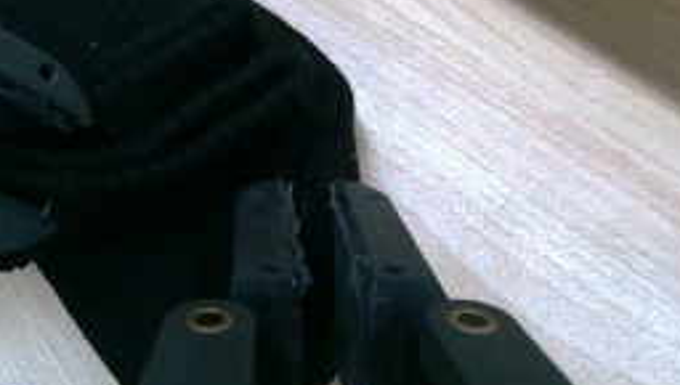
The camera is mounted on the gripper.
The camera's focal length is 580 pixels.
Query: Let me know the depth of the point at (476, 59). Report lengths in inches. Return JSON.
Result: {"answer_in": 5.3}
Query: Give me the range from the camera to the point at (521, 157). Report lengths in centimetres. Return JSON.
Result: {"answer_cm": 12.8}
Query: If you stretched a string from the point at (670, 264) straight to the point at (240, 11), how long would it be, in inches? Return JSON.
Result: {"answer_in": 3.8}
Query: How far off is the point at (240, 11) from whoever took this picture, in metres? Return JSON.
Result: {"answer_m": 0.110}
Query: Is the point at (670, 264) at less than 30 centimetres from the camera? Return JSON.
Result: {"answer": true}
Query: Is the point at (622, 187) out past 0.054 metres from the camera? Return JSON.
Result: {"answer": true}
